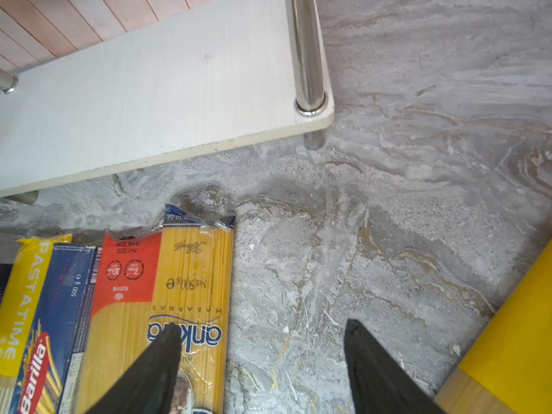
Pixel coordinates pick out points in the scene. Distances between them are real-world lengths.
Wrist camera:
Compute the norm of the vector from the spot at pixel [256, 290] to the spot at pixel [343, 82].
~0.257 m
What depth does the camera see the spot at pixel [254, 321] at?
~0.240 m
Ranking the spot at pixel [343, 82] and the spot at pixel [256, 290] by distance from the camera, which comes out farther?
The spot at pixel [343, 82]
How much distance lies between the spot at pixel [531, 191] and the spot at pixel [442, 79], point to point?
~0.136 m
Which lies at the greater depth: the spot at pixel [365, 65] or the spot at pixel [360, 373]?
The spot at pixel [365, 65]
